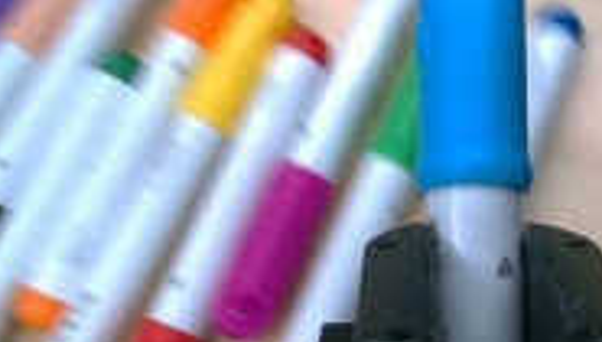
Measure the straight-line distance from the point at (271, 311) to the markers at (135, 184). They're about 53 mm apart.
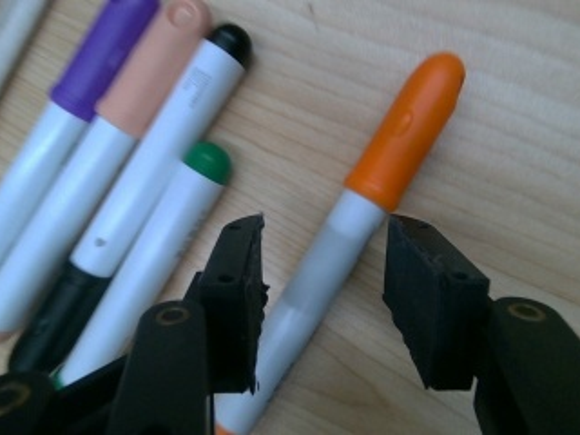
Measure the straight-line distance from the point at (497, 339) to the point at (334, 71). They're about 94 mm apart.
